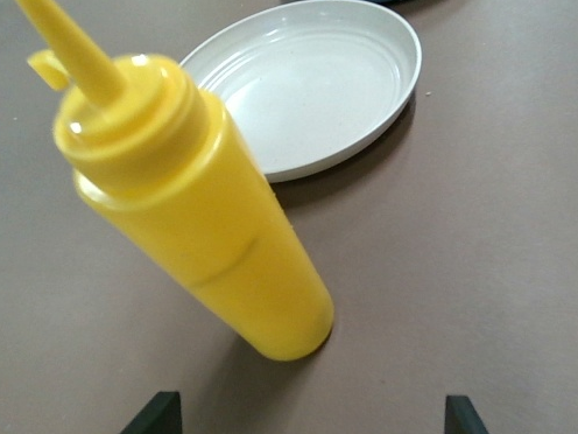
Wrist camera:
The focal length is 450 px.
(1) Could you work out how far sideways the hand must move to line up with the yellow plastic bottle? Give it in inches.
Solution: left: 1.4
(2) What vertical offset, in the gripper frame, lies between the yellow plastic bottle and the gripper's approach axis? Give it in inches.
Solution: up: 3.4
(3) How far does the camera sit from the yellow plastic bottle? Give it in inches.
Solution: 4.2
